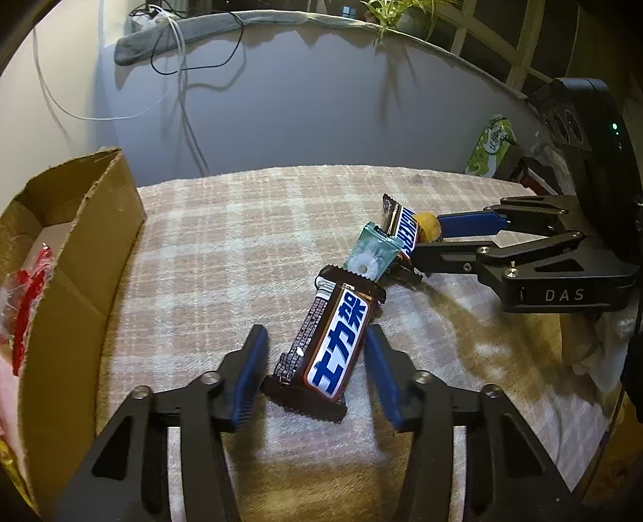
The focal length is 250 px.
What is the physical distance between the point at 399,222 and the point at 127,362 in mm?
197

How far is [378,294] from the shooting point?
13.5 cm

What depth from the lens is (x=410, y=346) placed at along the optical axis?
13.4 cm

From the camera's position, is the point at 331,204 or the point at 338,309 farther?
the point at 331,204

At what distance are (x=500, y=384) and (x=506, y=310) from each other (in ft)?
0.264

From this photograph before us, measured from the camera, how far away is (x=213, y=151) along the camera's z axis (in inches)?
21.16

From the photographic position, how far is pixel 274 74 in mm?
424

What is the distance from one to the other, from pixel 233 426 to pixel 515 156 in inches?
41.51

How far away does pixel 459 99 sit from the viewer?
542 millimetres

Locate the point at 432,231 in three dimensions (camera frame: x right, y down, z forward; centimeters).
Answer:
(8.4, -2.6, 16.4)

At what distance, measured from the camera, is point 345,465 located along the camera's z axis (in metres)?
0.090

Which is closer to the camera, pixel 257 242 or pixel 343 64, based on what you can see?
pixel 257 242

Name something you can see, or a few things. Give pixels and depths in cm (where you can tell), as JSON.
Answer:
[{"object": "cardboard box", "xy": [101, 225]}, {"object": "green packet", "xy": [490, 147], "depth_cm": 62.4}, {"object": "small green candy wrapper", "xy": [372, 253], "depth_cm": 14.3}]

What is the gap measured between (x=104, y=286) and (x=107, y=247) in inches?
0.93

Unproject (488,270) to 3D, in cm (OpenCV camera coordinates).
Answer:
(8.4, 0.1, 9.9)

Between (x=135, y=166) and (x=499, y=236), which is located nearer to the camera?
(x=499, y=236)

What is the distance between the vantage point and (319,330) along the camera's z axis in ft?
0.370

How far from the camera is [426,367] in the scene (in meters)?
0.126
